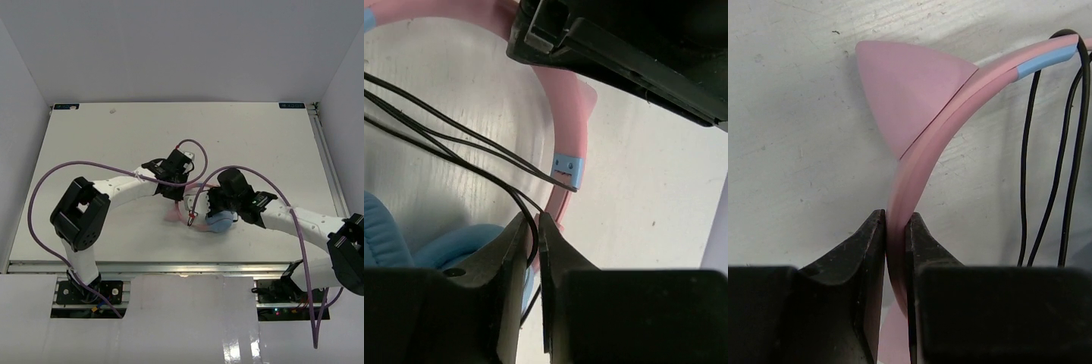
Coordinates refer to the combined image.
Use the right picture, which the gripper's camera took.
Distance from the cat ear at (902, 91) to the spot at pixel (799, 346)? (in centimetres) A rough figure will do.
approximately 9 centimetres
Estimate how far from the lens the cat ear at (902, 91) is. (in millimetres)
approximately 112 millimetres
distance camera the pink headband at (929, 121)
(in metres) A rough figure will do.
approximately 0.11 metres
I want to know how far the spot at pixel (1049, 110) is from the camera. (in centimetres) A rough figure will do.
approximately 16 centimetres
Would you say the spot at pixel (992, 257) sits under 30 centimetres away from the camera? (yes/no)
yes
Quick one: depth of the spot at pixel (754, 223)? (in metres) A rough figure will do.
approximately 0.17 metres
